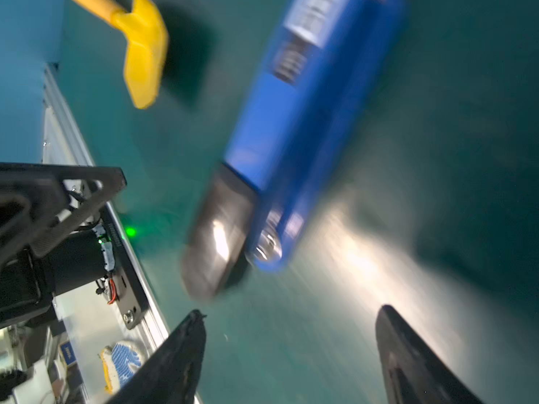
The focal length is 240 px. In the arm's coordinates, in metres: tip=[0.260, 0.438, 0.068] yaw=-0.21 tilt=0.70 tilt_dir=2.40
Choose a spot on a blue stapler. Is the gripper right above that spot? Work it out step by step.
Blue stapler: pixel (333, 38)
Spot straight below the gripper: (336, 267)
Error right in the image ~ 0.006 m
Error up in the image ~ 0.103 m
Image right, in the arm's axes = (cos(yaw), sin(yaw)) = (cos(-0.21), sin(-0.21)) = (0.978, -0.208)
Image up, in the arm's axes = (-sin(yaw), cos(yaw)) = (0.208, 0.978)
Move = error right * image right + error up * image up = 0.006 * (0.978, -0.208) + 0.103 * (0.208, 0.978) = (0.027, 0.099) m
New position = tip + move = (0.260, 0.438) + (0.027, 0.099) = (0.287, 0.537) m
Length of the move = sqrt(0.027**2 + 0.099**2) = 0.103 m
Lined up (within 0.02 m)? 0.103 >= 0.02, so no
